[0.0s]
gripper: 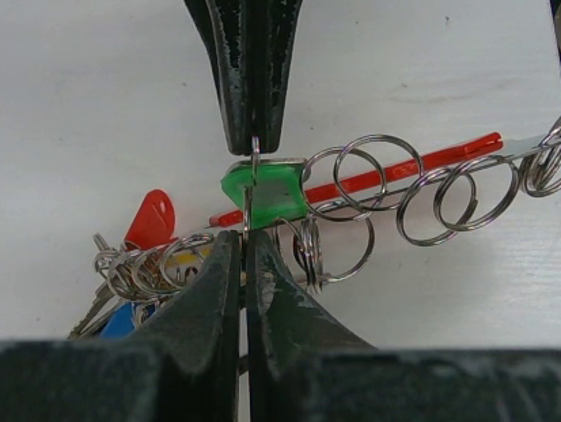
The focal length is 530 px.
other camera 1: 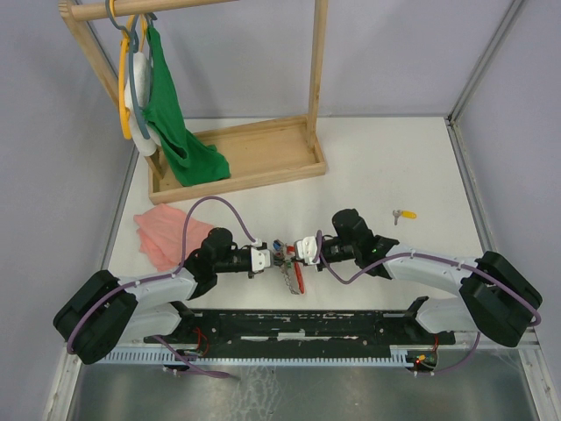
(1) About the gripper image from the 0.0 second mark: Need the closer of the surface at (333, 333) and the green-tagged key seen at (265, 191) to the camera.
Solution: surface at (333, 333)
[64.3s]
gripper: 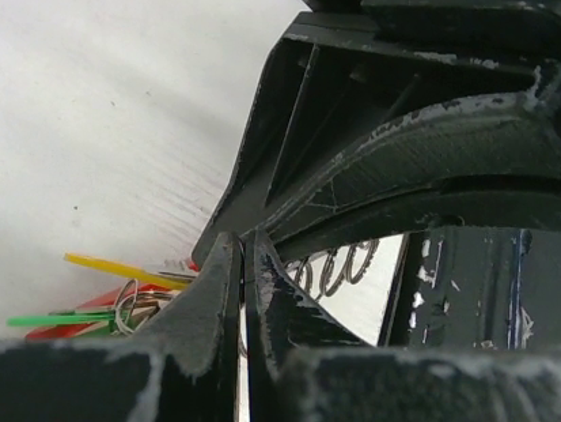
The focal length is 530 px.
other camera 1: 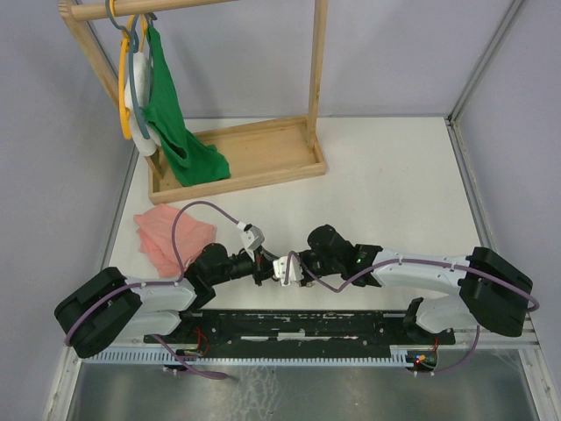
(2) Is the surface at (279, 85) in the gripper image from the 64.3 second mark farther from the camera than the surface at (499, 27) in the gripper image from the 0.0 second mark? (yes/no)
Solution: no
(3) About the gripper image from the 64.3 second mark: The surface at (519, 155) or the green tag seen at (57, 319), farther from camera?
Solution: green tag seen at (57, 319)
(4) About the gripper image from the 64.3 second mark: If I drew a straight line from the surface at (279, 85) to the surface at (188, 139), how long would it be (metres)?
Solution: 0.116
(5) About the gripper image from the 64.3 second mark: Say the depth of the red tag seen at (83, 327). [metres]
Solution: 0.206
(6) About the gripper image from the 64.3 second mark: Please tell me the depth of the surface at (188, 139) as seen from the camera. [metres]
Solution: 0.270
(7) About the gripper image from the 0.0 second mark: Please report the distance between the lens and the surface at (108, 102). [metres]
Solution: 0.267
